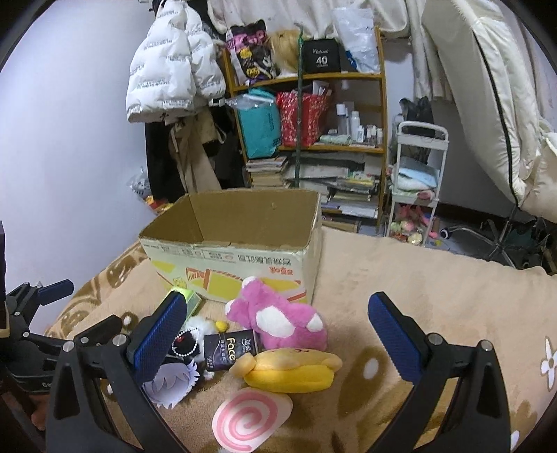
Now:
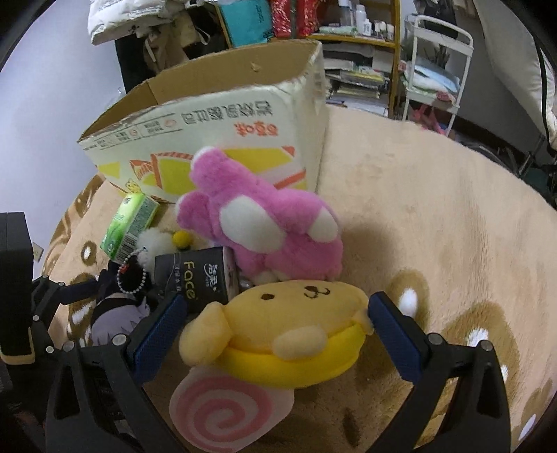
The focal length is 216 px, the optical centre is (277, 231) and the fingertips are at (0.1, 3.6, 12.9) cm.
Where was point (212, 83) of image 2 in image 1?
[242, 210]
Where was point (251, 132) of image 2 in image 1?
[278, 272]
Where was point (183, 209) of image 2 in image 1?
[232, 309]
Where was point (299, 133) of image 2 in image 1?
[304, 273]
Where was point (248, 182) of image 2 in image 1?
[274, 298]
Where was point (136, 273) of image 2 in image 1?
[189, 343]
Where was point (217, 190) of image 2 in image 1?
[257, 302]
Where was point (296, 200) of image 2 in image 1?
[300, 309]
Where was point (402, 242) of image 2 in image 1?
[368, 329]
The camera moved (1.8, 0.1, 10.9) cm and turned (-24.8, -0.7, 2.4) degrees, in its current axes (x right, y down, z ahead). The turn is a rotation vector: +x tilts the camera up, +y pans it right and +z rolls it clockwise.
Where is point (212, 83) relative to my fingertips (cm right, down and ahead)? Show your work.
In image 1: (242, 210)
Lens distortion: too large to triangulate
Depth by eye ≈ 21.4 cm
Right of the camera ≈ -8.1 cm
Down from the camera ≈ -18.5 cm
From the fingertips = (right, down, depth) - fingertips = (-8.1, -18.5, 21.4) - (0.1, 3.6, 12.9) = (-8.2, -22.1, 8.5) cm
Would closing now pinch that exact spot? no
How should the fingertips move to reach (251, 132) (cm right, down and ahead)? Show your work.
In image 1: (278, 272)
Lens distortion: too large to triangulate
Depth by eye ≈ 11.4 cm
Right of the camera ≈ -1.5 cm
Down from the camera ≈ -5.6 cm
From the fingertips = (right, down, depth) - fingertips = (-1.5, -5.6, 11.4) - (0.1, 3.6, 12.9) = (-1.6, -9.2, -1.5) cm
Would closing now pinch that exact spot? no
